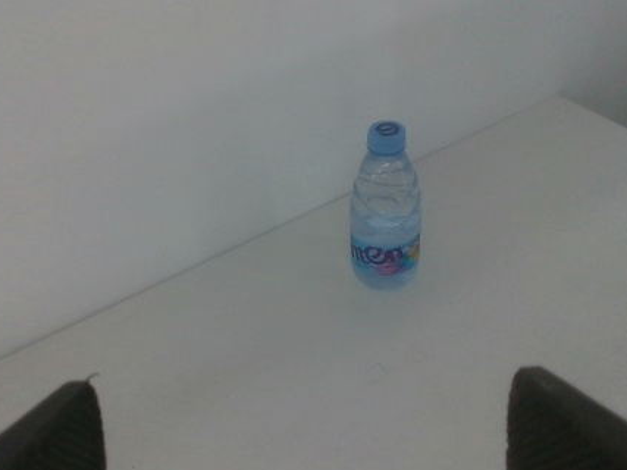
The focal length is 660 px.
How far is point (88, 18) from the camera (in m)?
0.491
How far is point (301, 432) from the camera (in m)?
0.533
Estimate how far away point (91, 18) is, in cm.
49.2
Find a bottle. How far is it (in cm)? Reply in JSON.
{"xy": [388, 197], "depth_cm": 56.5}
